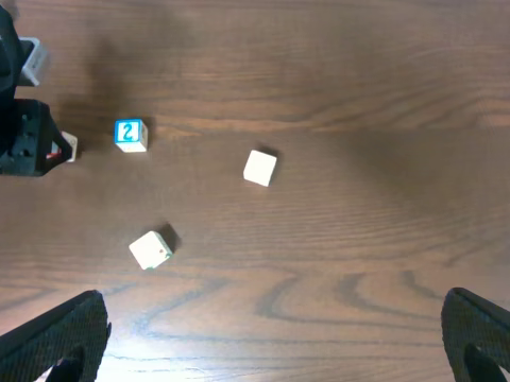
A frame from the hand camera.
Q1. Camera view: the blue-bordered block at (131, 139) left or right of the gripper?
(A) left (B) right
A1. (A) left

Q2. how far till the fingertips are even with the blue-bordered block at (131, 139)
(A) 31 centimeters (B) 17 centimeters
A2. (A) 31 centimeters

